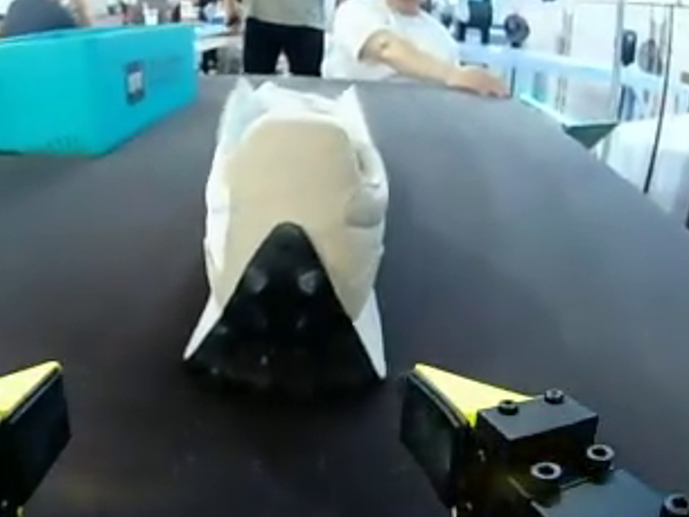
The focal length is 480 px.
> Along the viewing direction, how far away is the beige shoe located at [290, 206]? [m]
0.171 meters or so.
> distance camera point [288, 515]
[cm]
Depth: 15.7 centimeters.
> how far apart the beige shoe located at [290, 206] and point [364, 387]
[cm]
About 9.6 centimeters apart.
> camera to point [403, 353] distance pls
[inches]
Roughly 9.6 inches.
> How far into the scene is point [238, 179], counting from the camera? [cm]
17.2 centimeters or so.
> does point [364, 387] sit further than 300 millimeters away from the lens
no
